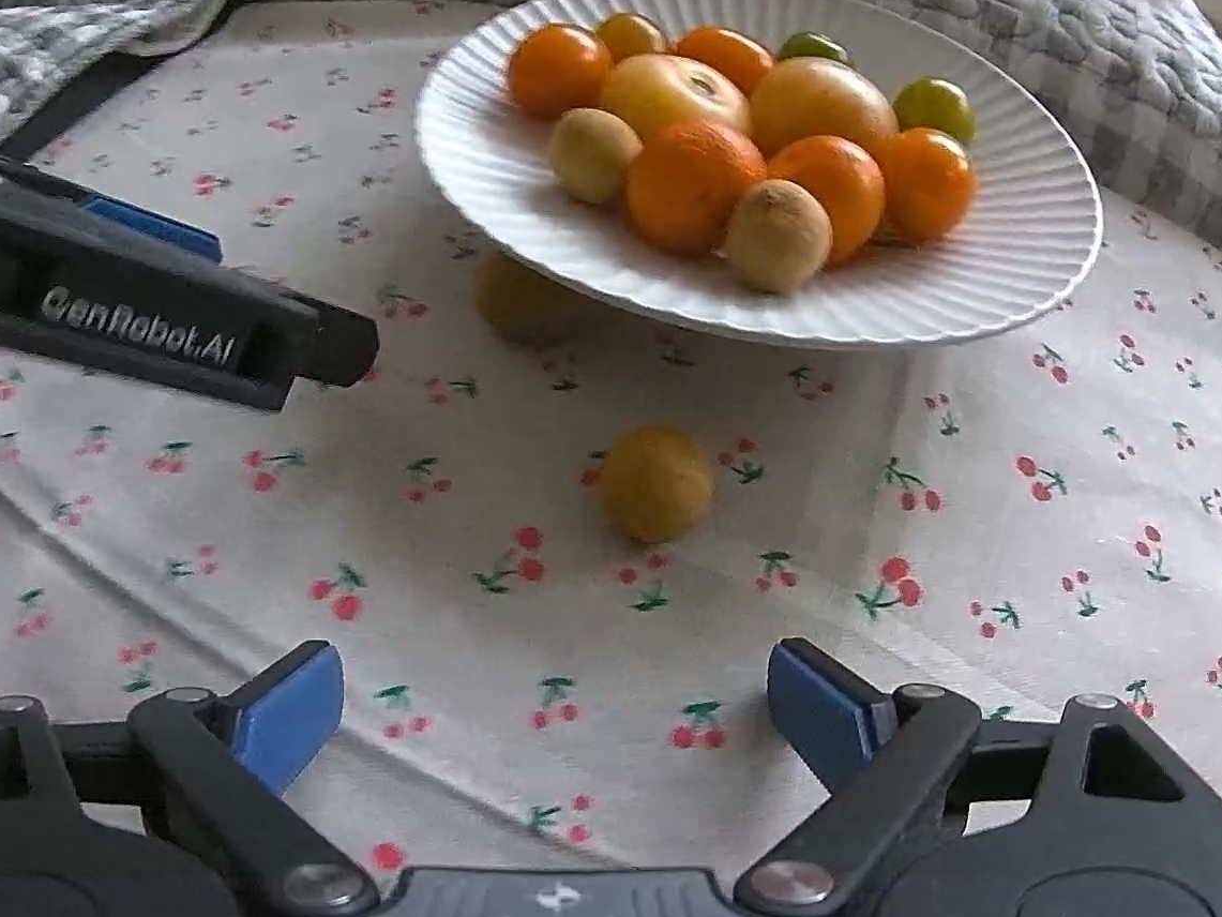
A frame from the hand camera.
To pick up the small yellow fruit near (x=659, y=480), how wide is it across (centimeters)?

Best guess: 2.5 cm.

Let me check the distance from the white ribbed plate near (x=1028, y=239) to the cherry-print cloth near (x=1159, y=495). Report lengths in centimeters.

approx 8.6 cm

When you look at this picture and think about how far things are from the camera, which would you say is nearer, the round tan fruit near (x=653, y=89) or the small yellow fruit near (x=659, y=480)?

The small yellow fruit is in front.

